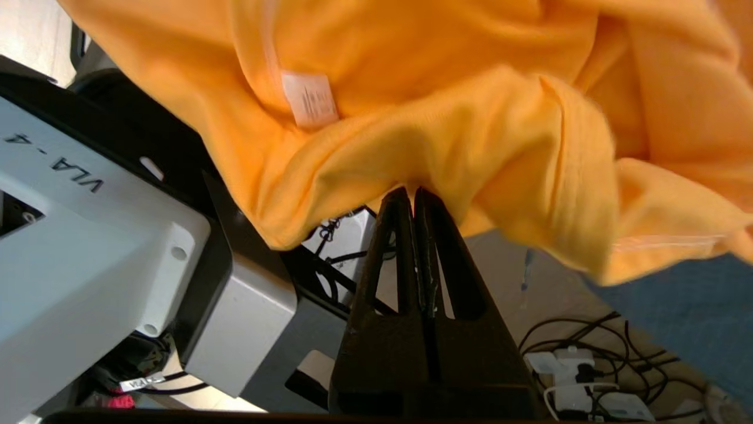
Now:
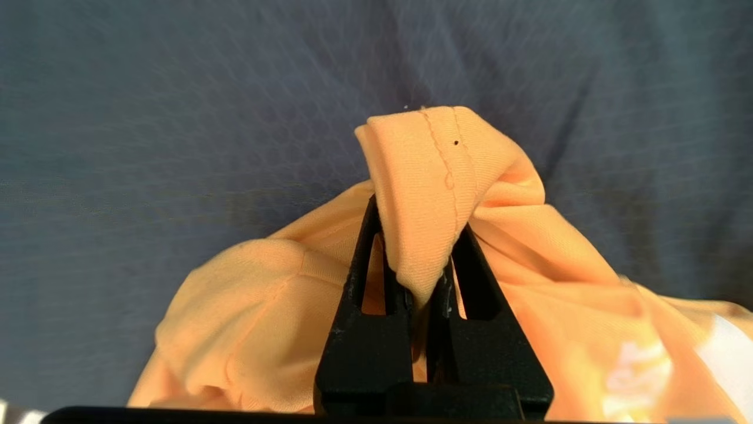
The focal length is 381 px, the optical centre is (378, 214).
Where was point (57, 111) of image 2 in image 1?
out of view
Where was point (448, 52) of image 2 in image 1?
out of view
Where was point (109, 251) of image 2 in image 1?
out of view
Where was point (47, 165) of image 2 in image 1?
out of view
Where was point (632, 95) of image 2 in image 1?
out of view
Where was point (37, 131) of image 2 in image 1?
out of view
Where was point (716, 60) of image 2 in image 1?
out of view
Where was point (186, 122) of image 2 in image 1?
out of view
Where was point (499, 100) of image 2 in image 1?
out of view
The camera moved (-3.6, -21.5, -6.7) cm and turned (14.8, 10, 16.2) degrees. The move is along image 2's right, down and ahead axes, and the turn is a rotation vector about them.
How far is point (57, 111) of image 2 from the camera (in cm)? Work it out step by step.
In image 1: out of view, so can't triangulate
Depth ≈ 14.2 cm
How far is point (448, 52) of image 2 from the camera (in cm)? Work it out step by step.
In image 1: out of view, so can't triangulate
Depth ≈ 14.0 cm
